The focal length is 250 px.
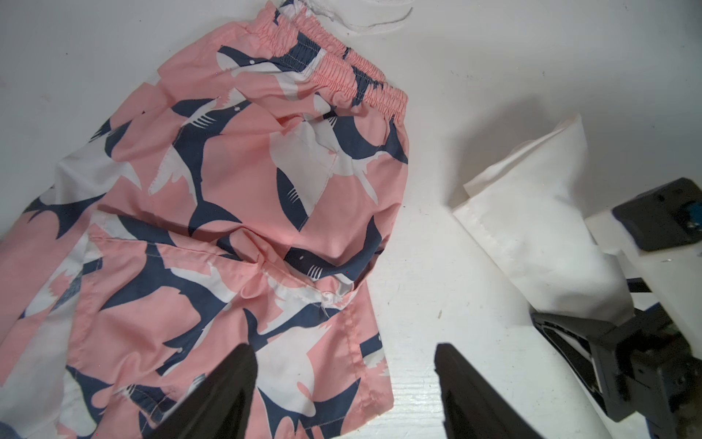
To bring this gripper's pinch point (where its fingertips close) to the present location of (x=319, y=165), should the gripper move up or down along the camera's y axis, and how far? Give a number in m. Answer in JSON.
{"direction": "up", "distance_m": 0.087}

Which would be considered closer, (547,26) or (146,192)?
(146,192)

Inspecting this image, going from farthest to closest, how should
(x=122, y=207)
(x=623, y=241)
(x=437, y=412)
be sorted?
(x=437, y=412) > (x=122, y=207) > (x=623, y=241)

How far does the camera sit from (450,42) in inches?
10.49

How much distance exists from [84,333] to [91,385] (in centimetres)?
3.3

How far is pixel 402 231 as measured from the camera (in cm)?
23.9

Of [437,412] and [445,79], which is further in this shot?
[445,79]

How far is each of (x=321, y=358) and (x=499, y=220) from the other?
0.193 meters

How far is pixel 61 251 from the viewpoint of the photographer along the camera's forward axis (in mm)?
173

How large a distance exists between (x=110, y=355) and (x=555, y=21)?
516 mm

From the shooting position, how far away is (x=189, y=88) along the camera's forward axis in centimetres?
18.9

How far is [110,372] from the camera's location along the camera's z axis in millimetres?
163

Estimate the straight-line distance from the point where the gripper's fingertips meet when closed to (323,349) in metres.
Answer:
0.136

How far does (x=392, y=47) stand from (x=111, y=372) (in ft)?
1.134

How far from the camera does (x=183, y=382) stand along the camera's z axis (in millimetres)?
194

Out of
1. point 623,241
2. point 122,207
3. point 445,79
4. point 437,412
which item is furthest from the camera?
point 445,79

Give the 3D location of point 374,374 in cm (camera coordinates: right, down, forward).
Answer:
(2.2, 12.2, 20.3)

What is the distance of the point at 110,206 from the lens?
184 millimetres

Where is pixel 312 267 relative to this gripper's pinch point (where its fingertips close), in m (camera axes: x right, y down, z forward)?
(-0.028, -0.012, 0.098)

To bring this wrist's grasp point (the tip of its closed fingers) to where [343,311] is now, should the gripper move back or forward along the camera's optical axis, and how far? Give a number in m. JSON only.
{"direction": "forward", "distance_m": 0.122}

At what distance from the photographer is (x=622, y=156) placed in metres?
0.280

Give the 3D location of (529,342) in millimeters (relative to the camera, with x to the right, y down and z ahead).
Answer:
(181, 118, 244)

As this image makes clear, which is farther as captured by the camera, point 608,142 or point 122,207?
point 608,142

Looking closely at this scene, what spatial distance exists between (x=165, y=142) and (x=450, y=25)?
0.298 meters

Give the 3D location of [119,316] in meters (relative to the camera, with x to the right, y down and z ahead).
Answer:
(-0.159, 0.066, 0.171)

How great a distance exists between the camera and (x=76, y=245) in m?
0.176

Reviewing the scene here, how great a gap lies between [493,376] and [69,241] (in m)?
0.366
